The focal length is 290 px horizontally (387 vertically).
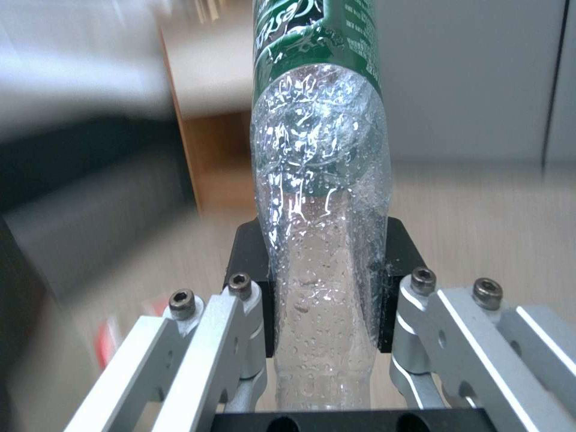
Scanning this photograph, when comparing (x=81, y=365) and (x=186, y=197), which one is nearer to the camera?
(x=81, y=365)

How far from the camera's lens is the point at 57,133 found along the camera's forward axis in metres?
0.666

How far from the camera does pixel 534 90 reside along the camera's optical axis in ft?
2.281

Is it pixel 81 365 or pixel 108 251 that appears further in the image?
pixel 108 251

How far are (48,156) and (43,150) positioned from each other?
0.041 ft

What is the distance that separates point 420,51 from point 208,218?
28.20 inches

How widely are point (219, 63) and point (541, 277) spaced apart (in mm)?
753

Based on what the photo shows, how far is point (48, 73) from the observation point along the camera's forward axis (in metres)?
0.652

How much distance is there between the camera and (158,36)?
0.816 m

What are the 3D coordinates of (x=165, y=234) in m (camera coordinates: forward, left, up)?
(0.892, 0.377, -0.044)

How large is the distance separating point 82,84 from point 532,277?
987 mm

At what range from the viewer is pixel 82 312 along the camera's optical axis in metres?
0.693

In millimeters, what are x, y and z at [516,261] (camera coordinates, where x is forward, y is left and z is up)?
(531, -418, -64)

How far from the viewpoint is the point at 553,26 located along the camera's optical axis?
653 millimetres

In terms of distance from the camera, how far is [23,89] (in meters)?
0.615

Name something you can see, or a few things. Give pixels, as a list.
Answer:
- clear bottle [318, 180]

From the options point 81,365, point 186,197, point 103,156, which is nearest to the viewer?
point 81,365

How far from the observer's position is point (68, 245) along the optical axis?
0.695m
